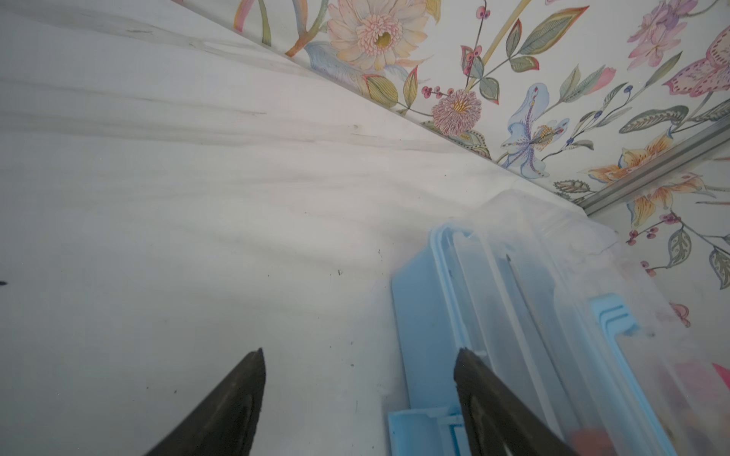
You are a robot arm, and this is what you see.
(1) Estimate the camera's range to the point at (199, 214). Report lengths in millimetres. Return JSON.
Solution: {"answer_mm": 188}
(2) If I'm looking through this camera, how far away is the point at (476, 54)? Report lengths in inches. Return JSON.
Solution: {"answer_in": 15.4}
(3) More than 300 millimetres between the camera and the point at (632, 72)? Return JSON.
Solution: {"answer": true}
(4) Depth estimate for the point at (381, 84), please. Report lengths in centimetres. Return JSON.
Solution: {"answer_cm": 42.5}
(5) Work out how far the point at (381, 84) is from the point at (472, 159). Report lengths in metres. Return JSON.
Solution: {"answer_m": 0.202}
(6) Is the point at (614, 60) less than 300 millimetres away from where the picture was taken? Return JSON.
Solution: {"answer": false}
